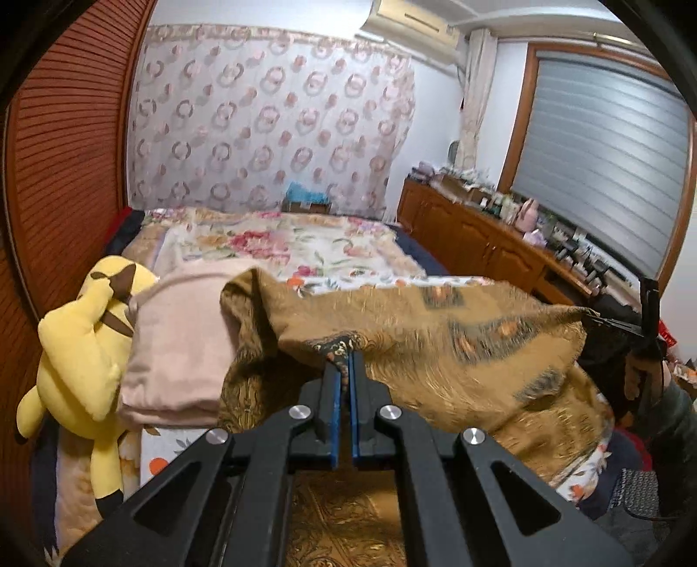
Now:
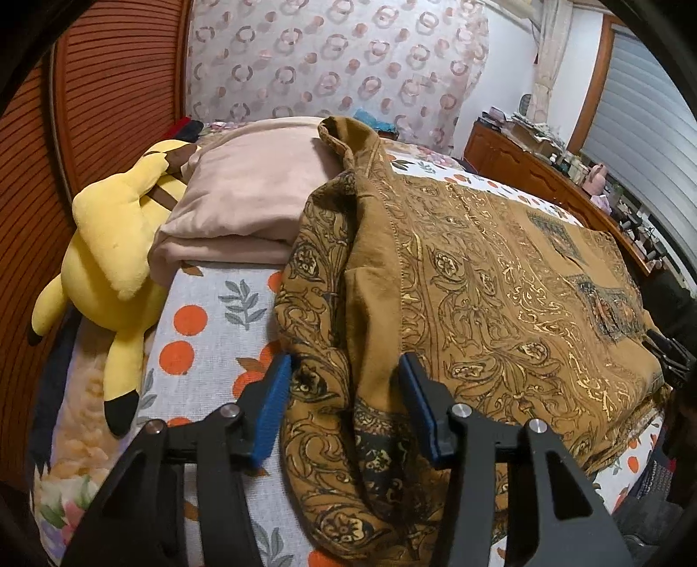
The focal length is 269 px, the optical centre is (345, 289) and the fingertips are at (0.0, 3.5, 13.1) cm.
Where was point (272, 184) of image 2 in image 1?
[193, 365]
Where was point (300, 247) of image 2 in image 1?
[220, 422]
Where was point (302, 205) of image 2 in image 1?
[217, 387]
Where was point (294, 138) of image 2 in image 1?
[208, 298]
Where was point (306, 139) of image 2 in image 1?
[217, 299]
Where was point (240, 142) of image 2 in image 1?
[167, 299]
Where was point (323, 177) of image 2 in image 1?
[230, 351]
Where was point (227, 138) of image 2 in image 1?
[156, 289]
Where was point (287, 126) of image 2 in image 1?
[203, 278]
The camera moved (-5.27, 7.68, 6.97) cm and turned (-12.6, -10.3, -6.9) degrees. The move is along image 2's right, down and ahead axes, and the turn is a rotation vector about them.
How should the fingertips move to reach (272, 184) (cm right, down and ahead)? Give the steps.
In image 1: (193, 365)
Lens distortion: too large to triangulate
Estimated depth ~ 17.2 cm
Right of the camera ~ -5.0 cm
Down from the camera ~ -7.3 cm
Offset = (right, down, depth) - fingertips = (-5.0, -7.3, 17.2) - (0.0, 3.5, 13.1) = (-5.0, -10.8, 4.1) cm
Is that point where the fingertips would close? no
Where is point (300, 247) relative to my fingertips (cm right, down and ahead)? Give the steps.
In image 1: (220, 422)
Lens distortion: too large to triangulate
Estimated depth ~ 13.8 cm
Right of the camera = (x - centre x) * depth / focal length = (300 - 345) * 13.8 / 269 = -2.3 cm
Down from the camera = (y - centre y) * depth / focal length = (247 - 289) * 13.8 / 269 = -2.2 cm
Offset = (right, down, depth) - fingertips = (-2.3, -2.2, 13.8) - (0.0, 3.5, 13.1) = (-2.3, -5.7, 0.7) cm
Is that point where the fingertips would close? no
